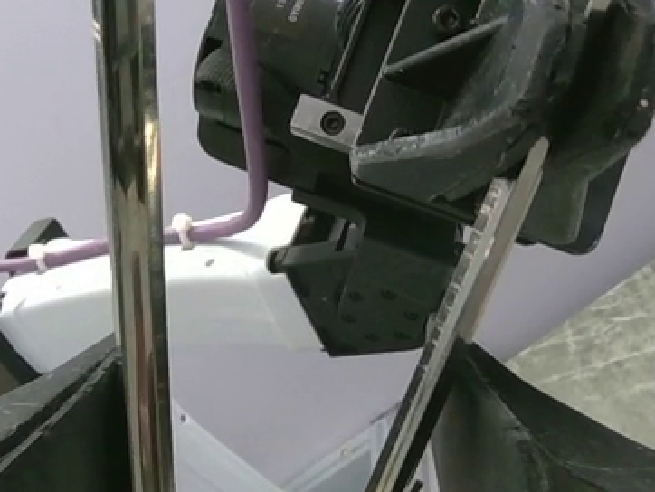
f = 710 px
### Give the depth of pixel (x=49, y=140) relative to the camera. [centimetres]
The distance between the lens and pixel (x=49, y=140) is 69.9 centimetres.

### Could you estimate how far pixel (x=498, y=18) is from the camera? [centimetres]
Along the camera's viewing axis, pixel (x=498, y=18) is 12.1 centimetres out.

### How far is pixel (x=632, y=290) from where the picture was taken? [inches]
From where the picture was taken, pixel (x=632, y=290) is about 26.9 inches away.

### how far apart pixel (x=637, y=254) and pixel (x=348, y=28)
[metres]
distance from pixel (x=637, y=254) to pixel (x=348, y=28) is roughly 0.581 metres

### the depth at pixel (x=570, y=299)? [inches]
The z-distance from the camera to pixel (x=570, y=299) is 29.7 inches.

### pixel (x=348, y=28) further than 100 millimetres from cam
yes

